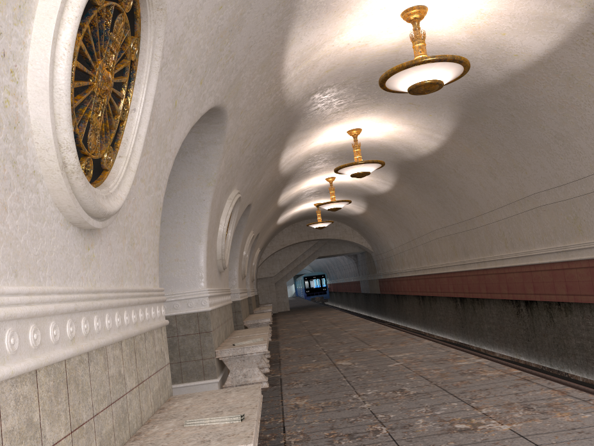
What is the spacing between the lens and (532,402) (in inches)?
173

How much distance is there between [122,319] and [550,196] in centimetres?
822

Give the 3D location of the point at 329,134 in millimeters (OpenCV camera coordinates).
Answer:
(620, -1716, 11006)

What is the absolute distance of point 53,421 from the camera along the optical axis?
188 centimetres

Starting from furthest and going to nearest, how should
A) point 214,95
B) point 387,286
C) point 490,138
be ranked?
point 387,286 > point 490,138 > point 214,95

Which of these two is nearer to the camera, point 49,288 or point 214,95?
point 49,288

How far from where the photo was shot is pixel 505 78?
7810mm

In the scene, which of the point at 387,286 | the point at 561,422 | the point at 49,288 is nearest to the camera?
the point at 49,288

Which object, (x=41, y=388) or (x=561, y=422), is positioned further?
(x=561, y=422)

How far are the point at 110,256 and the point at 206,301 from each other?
3.91 meters

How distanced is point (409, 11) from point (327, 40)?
3.15ft

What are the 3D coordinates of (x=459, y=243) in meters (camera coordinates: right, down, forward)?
(4.09, 0.53, 14.30)

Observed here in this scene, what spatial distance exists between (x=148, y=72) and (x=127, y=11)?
41 cm

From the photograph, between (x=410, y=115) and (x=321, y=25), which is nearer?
(x=321, y=25)

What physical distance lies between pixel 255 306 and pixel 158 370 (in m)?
17.5

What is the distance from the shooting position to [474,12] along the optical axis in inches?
255

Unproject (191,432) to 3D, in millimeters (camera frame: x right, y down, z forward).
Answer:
(-495, 988, 2669)

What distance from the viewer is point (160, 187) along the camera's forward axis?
3.89 metres

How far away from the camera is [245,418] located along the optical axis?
284 cm

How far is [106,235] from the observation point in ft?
8.86

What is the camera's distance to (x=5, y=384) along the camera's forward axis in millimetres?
1587

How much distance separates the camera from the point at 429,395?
5.09m

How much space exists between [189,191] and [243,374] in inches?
87.6
